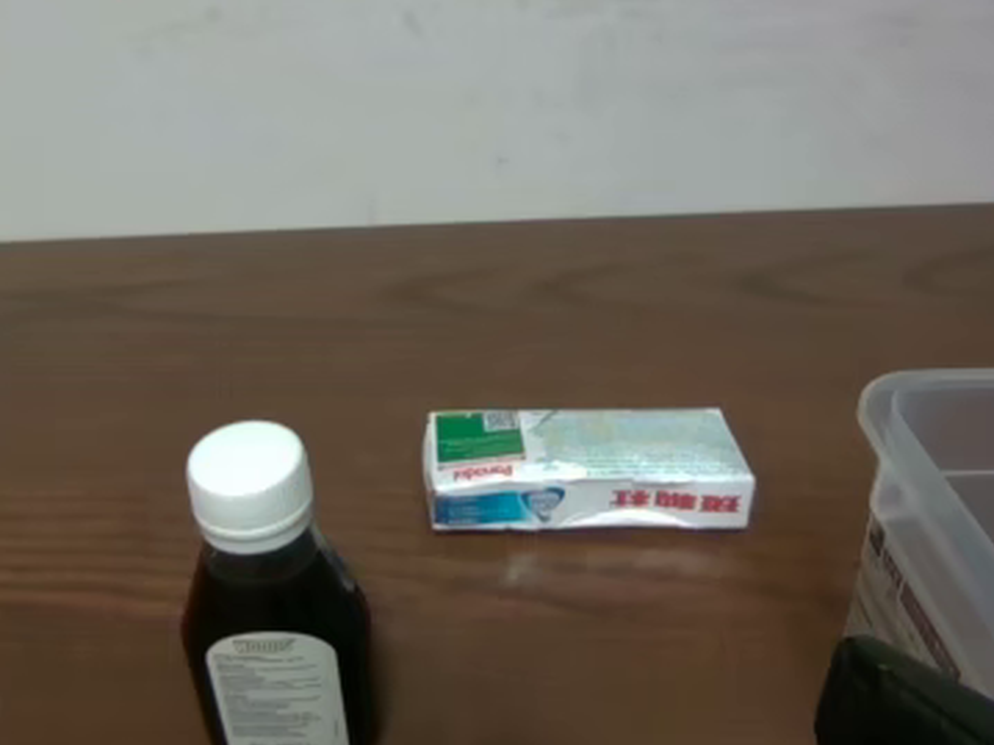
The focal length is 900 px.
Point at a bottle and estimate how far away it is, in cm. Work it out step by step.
Pixel: (275, 621)
Endpoints: (187, 605), (361, 594)
Apparent size = sqrt((361 - 187)^2 + (605 - 594)^2) = 174 px
Physical size: about 4.8 cm
Depth = focal length * physical size / apparent size = 900 * 4.8 / 174 = 24.8 cm
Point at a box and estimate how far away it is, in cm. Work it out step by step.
Pixel: (527, 469)
Endpoints: (425, 470), (748, 470)
Apparent size = 748 - 425 = 323 px
Physical size: about 12.0 cm
Depth = focal length * physical size / apparent size = 900 * 12.0 / 323 = 33.4 cm
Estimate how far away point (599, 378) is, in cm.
43.8
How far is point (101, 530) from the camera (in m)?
0.370
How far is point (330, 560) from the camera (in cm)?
24.5
